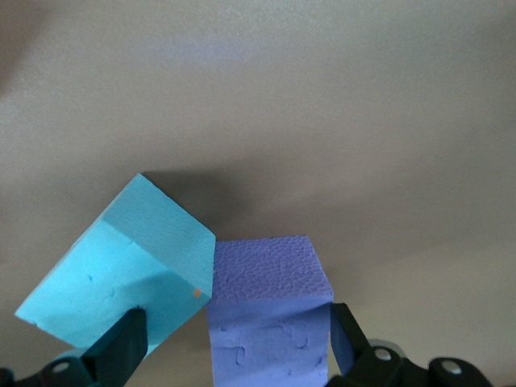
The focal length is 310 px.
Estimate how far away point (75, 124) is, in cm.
16.1
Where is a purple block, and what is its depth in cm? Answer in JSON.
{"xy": [272, 294], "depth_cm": 14.6}
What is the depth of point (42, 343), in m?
0.21
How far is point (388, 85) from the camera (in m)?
0.17
